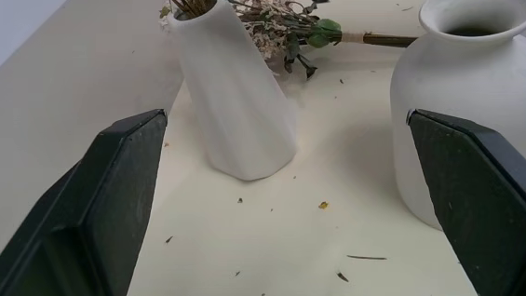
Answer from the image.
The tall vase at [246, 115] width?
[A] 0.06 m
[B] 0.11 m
A

